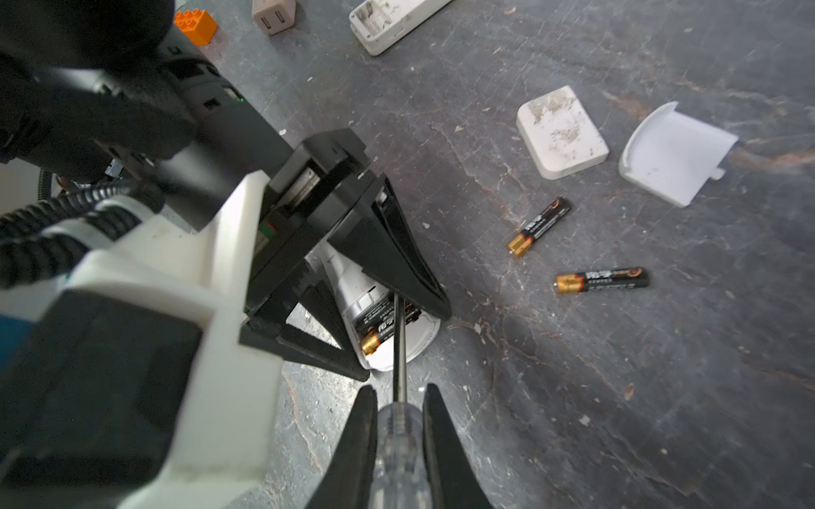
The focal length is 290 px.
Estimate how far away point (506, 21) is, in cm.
23.5
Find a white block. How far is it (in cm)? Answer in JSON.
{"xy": [567, 145], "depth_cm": 17.8}
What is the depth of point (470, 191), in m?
0.20
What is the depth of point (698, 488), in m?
0.12
